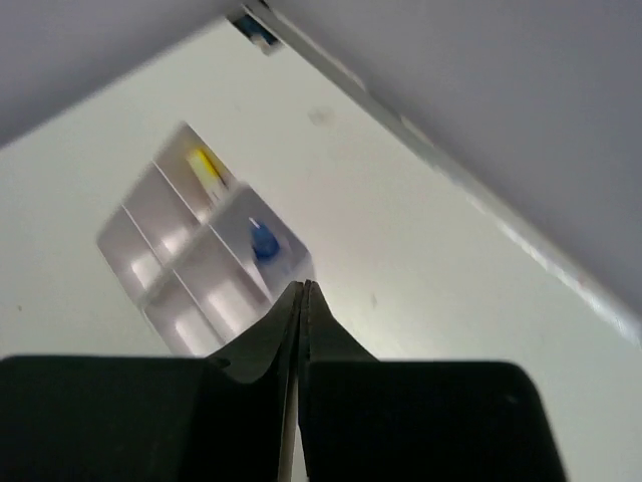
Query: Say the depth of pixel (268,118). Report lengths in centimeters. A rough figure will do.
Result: Approximately 54 centimeters.
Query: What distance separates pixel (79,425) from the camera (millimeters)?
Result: It's 31 millimeters away.
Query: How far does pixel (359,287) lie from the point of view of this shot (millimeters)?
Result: It's about 433 millimeters away.
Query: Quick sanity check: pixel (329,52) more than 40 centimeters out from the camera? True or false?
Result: True.
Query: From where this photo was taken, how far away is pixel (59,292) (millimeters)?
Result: That's 458 millimeters.
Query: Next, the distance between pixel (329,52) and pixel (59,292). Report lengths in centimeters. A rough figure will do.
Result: I get 50 centimeters.
